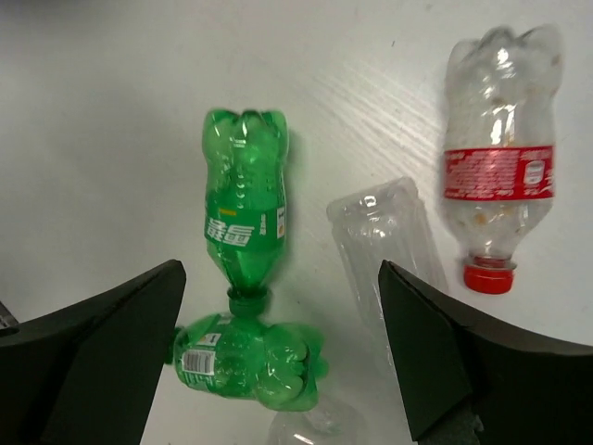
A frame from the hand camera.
If the green bottle at (243, 199) and the red-label bottle at (500, 158) were accidentally swapped, on which side of the red-label bottle at (500, 158) would the green bottle at (243, 199) then be, left or right? right
If the image is rotated 180 degrees, which side of the red-label bottle at (500, 158) does the green bottle at (243, 199) end up on: left or right? right
